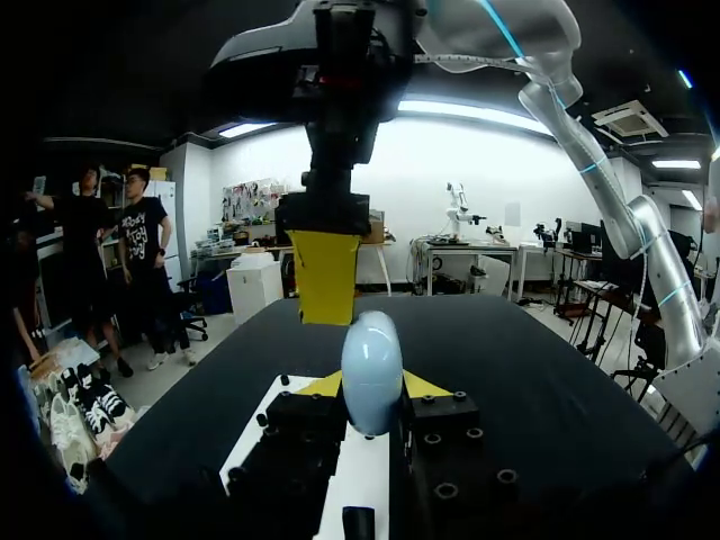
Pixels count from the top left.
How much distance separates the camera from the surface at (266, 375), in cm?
The camera is 31.5 centimeters from the surface at (266, 375).
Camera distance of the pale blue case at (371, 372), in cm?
About 8.7 centimeters from the camera.
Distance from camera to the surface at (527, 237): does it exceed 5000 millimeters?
No
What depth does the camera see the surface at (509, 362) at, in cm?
It's 32.5 centimeters away.
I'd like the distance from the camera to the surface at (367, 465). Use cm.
It's about 17.1 centimeters away.
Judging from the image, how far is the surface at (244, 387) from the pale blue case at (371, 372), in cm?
Around 29.4 centimeters.
